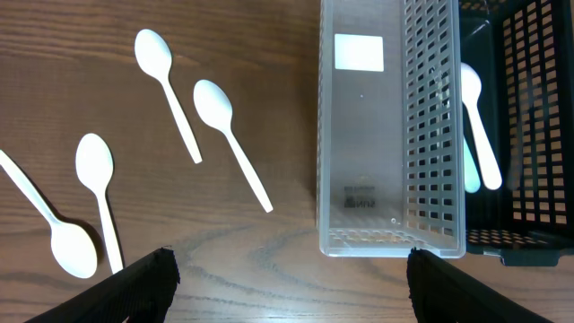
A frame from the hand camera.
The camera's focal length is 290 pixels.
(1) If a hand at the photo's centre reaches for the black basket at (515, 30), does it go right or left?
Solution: right
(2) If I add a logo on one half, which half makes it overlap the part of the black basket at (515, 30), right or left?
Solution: right
